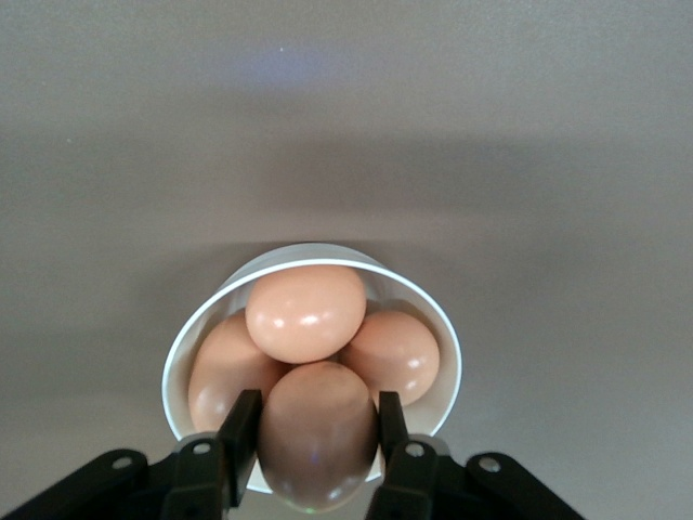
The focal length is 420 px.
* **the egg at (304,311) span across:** 0.045 metres
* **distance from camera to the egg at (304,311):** 0.149 metres
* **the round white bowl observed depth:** 0.196 metres
